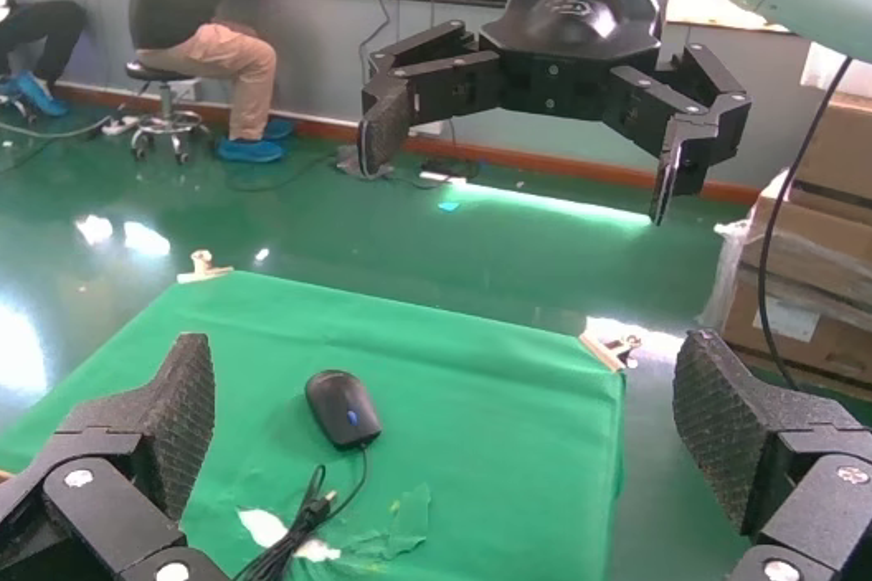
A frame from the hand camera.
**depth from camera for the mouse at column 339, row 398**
approx. 73.2cm

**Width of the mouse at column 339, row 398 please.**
approx. 5.8cm

